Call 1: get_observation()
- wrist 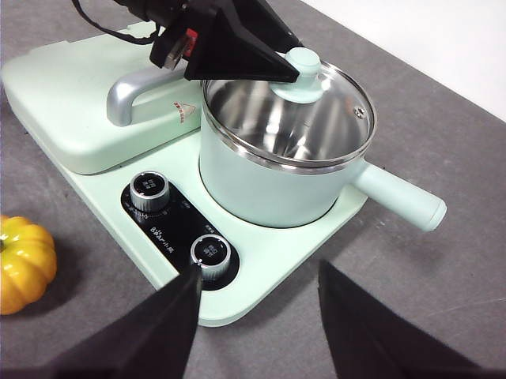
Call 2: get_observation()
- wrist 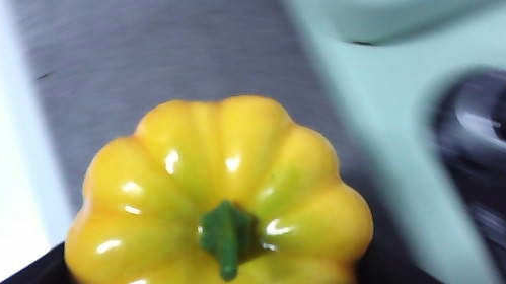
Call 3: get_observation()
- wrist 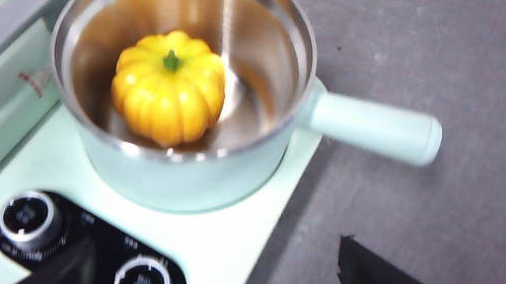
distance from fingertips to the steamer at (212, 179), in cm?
13.9 cm
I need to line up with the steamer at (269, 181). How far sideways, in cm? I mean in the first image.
right: 0.7 cm
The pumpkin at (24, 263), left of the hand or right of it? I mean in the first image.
left
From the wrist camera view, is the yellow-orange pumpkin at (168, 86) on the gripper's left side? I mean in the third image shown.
yes
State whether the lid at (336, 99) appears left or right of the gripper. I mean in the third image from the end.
right
